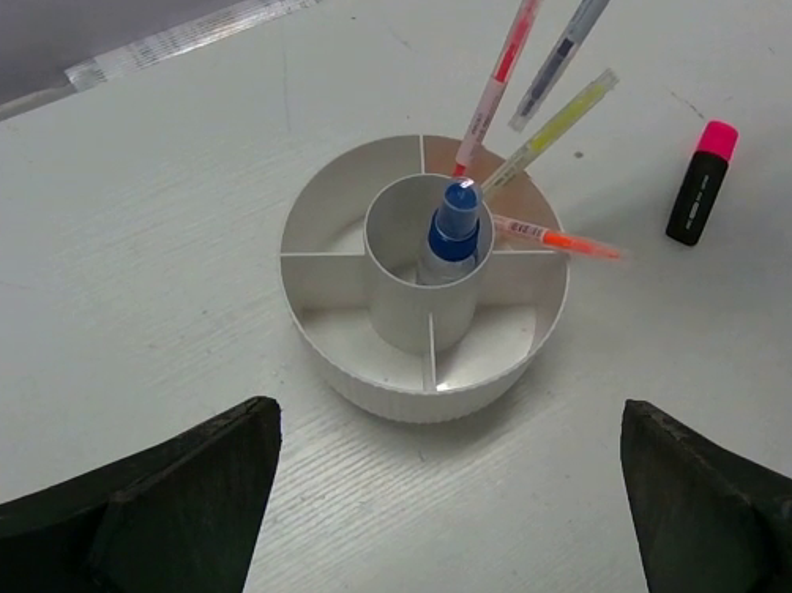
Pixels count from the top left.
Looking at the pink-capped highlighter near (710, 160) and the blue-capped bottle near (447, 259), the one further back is the pink-capped highlighter.
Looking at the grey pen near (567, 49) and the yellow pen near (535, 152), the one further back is the yellow pen.
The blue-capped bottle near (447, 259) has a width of 2.1 cm.
